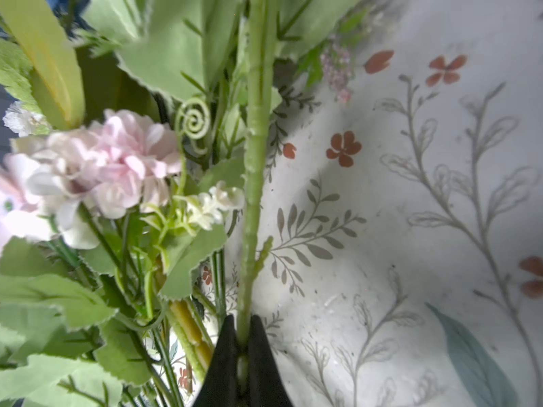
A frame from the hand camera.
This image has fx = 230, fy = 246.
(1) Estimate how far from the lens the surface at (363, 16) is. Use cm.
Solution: 11.7 cm
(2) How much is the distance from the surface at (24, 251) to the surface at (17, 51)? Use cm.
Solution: 15.3 cm
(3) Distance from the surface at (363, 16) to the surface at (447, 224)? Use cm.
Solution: 9.8 cm
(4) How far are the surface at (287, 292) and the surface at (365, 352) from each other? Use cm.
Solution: 4.4 cm
